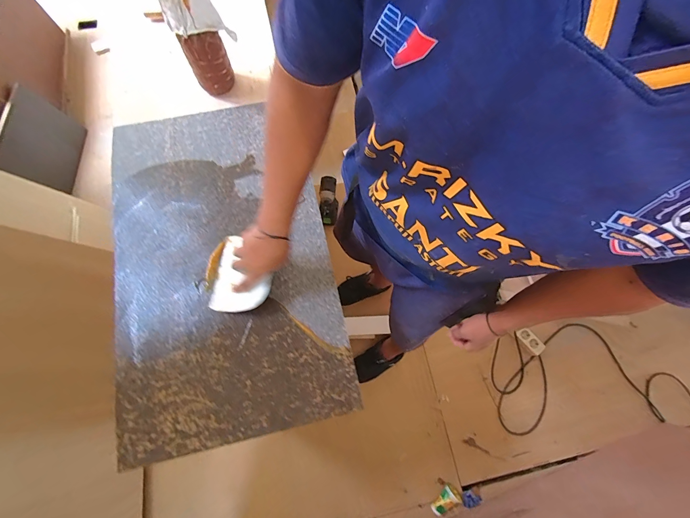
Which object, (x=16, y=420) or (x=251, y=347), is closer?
(x=251, y=347)

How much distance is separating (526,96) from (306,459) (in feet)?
4.379

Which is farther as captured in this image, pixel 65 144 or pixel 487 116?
pixel 65 144

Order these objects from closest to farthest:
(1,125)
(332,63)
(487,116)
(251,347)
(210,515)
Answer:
1. (487,116)
2. (332,63)
3. (251,347)
4. (210,515)
5. (1,125)

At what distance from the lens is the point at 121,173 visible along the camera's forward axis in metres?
0.646

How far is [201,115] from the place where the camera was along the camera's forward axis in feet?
2.346

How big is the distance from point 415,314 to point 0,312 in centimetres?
113.7

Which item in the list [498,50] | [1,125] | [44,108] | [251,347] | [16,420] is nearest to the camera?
[498,50]

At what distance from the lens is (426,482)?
1095mm

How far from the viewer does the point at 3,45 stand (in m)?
1.221

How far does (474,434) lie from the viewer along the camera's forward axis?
115.7 centimetres

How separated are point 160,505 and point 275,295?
96.0 centimetres

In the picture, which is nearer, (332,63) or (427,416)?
(332,63)

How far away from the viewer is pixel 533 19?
14.8 centimetres

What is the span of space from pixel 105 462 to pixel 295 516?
623mm

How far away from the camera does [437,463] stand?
1120 millimetres

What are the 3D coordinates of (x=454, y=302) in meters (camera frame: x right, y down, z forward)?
(0.195, 0.078, 0.561)

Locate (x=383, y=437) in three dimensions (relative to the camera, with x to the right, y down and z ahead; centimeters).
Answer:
(14.6, 68.0, 119.9)

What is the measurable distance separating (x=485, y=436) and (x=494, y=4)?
4.384 ft

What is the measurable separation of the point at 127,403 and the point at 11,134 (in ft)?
4.529

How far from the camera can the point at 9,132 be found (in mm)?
1229

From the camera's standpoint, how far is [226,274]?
59.9cm

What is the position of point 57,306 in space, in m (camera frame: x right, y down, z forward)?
(-0.913, 0.152, 0.999)
